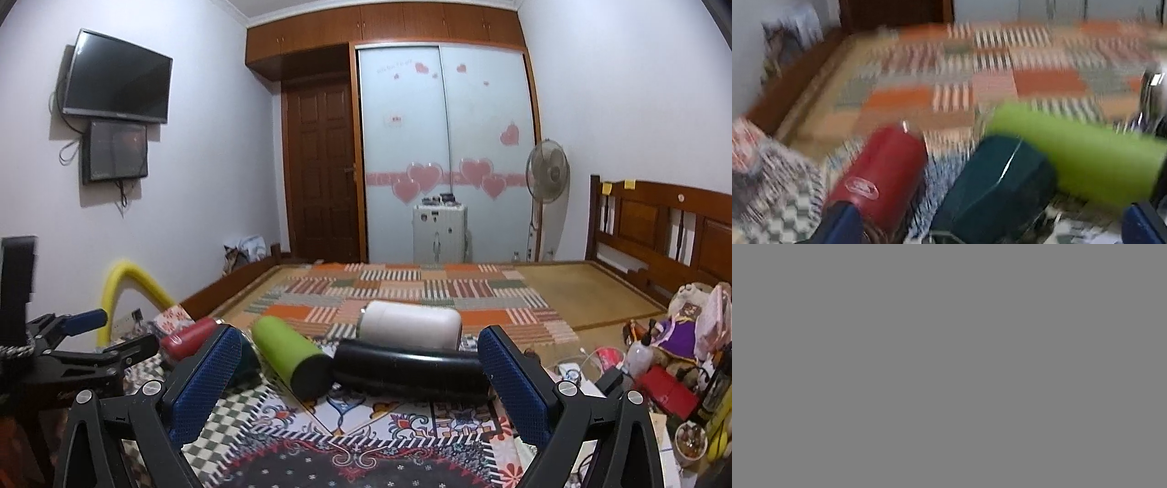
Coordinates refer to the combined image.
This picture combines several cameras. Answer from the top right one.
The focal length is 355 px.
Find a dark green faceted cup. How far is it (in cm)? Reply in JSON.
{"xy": [993, 201], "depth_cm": 22.2}
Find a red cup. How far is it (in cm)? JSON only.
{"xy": [882, 181], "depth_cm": 24.9}
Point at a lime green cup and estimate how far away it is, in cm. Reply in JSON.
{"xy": [1082, 161], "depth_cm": 26.9}
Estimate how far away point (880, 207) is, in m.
0.231
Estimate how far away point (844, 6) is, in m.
2.628
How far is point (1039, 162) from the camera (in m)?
0.246
